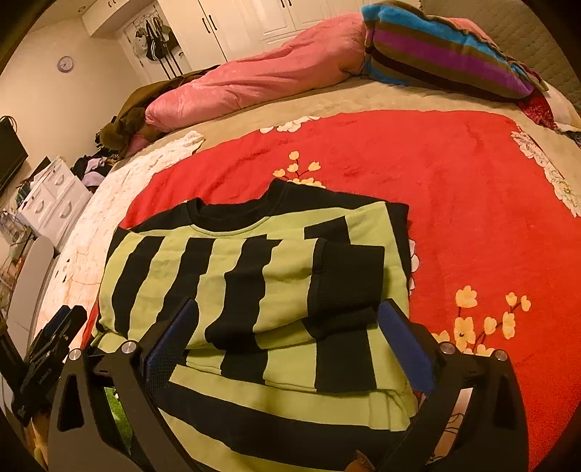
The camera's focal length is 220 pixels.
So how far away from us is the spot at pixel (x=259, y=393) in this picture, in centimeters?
14.2 cm
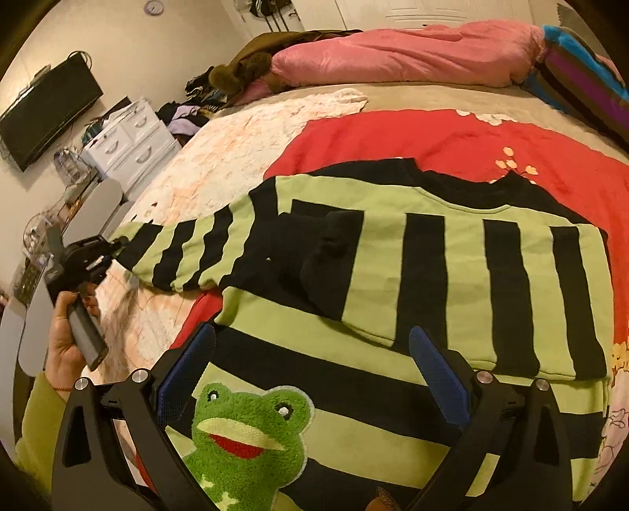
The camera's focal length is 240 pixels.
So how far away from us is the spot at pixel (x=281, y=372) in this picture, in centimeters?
17.7 cm
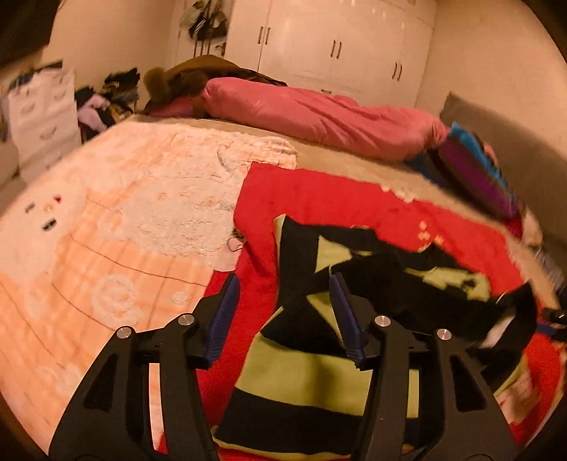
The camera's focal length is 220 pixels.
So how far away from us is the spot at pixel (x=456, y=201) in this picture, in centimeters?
60.7 cm
